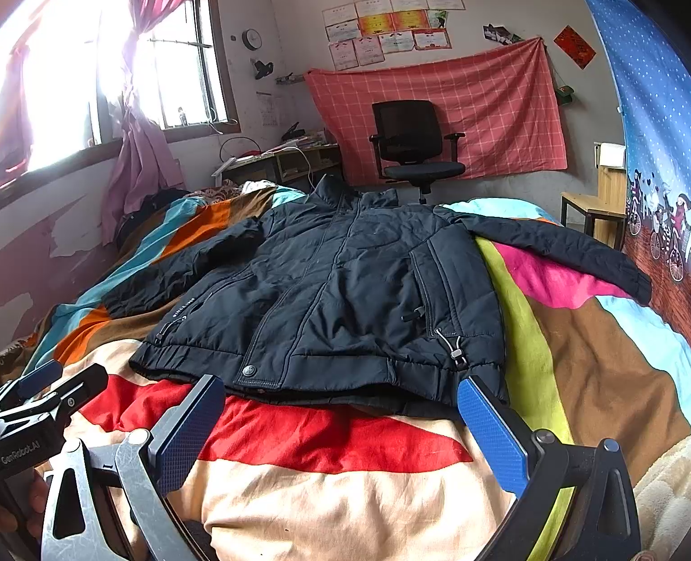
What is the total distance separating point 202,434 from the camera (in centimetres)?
8.3

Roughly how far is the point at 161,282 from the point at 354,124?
6.157 feet

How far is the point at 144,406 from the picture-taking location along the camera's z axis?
0.220 m

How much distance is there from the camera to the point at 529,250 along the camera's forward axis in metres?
0.409

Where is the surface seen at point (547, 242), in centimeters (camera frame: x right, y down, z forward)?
(36.4, -7.4, 40.2)

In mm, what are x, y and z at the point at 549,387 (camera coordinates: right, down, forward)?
(210, 105, 212)

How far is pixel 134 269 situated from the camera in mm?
573

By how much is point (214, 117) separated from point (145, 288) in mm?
1336

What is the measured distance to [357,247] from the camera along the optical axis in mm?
485

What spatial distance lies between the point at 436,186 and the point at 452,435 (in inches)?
82.14

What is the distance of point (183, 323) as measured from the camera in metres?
0.314

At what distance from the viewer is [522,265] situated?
38.5 cm

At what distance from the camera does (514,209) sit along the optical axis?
0.633m

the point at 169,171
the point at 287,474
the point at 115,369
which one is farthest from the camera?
the point at 169,171

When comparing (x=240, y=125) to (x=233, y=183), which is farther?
(x=240, y=125)

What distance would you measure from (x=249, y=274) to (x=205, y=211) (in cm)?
52.4

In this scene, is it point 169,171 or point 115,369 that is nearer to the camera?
point 115,369

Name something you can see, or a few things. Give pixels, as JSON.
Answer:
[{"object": "patterned curtain", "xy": [662, 173]}]
